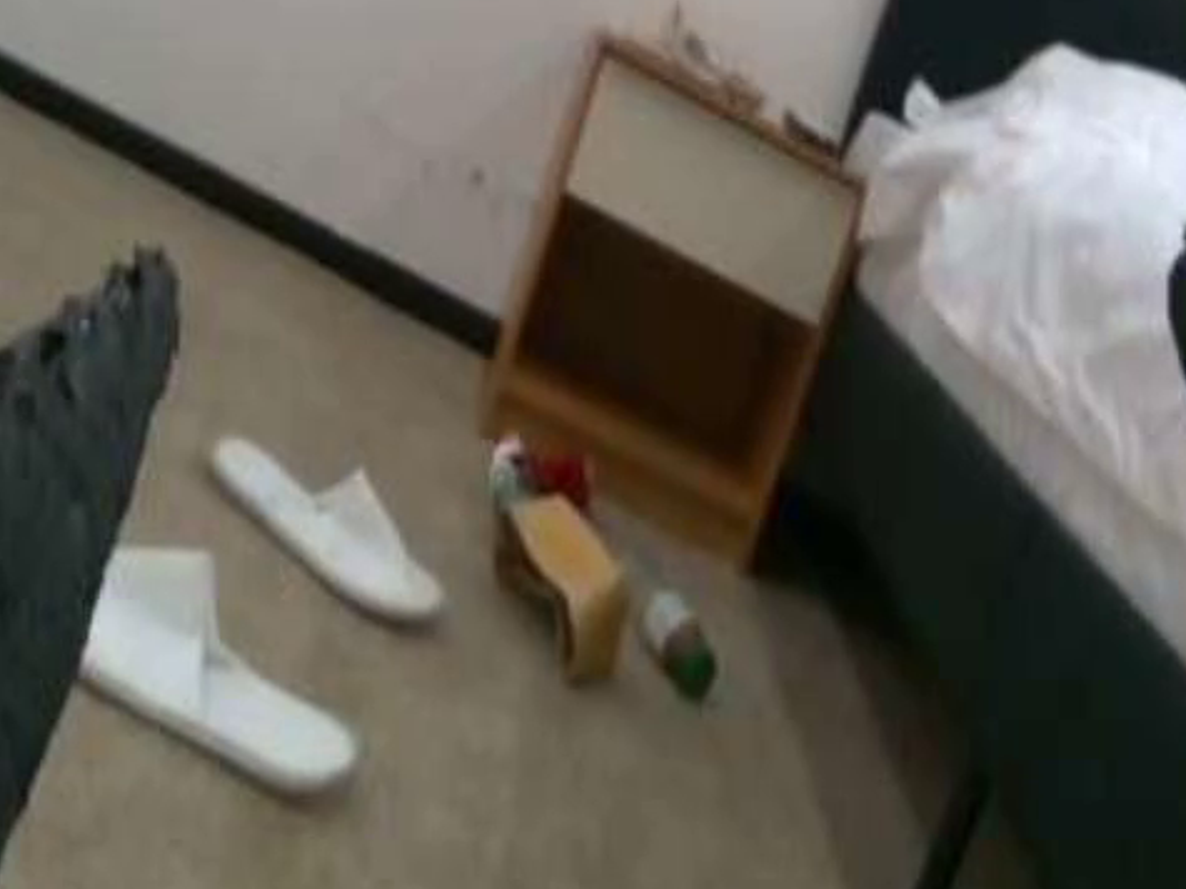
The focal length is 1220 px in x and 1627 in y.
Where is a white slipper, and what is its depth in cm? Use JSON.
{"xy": [343, 533], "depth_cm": 115.8}
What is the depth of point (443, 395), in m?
1.698
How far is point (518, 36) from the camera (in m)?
1.879
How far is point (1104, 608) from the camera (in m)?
0.878
